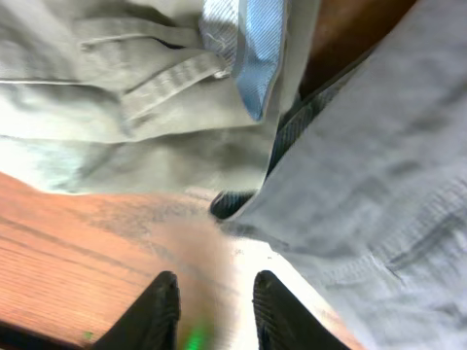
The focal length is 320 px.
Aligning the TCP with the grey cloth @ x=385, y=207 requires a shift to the right.
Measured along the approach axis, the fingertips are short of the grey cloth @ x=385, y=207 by 7.7 centimeters.
